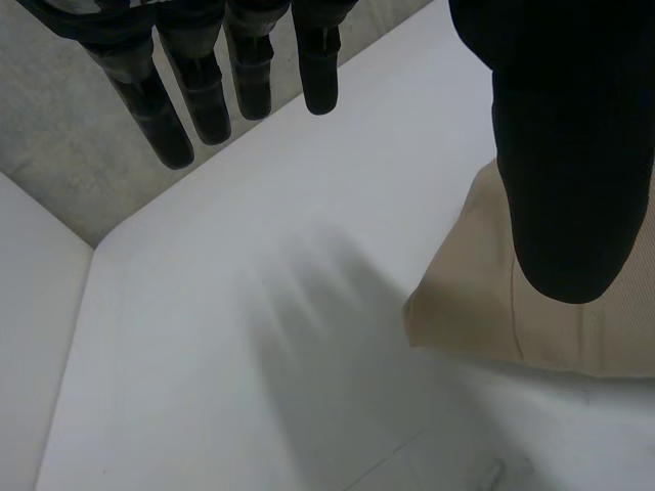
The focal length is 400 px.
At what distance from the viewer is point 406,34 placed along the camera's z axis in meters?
0.58

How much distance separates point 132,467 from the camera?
0.24 m

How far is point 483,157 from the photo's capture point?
285 mm

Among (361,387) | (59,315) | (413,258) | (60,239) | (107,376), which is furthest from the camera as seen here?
(60,239)

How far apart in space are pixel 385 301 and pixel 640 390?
120 mm

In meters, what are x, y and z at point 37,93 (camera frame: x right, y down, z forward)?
(-0.373, -0.199, 0.509)

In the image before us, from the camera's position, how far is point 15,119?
20.22 inches

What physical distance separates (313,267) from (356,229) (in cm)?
4.2

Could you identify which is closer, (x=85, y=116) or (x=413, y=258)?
(x=413, y=258)

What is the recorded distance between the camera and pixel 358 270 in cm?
26.2

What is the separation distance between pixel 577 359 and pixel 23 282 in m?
0.49

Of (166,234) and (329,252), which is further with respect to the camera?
(166,234)

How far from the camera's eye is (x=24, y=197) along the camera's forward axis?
52.9 centimetres

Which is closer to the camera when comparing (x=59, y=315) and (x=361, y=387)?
(x=361, y=387)

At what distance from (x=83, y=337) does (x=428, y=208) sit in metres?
0.35

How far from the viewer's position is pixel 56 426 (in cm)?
31.3

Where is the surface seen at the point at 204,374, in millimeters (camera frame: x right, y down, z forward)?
(-83, 84, 267)

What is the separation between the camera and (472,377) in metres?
0.17

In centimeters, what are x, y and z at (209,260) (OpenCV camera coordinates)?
(-11.2, 1.1, 37.8)

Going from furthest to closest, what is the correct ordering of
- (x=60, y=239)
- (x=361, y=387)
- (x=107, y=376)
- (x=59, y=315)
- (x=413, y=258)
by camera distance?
(x=60, y=239) > (x=59, y=315) > (x=107, y=376) > (x=413, y=258) > (x=361, y=387)

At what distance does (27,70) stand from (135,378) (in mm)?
437

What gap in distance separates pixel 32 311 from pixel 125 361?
147 mm

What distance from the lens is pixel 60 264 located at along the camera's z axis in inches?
19.50
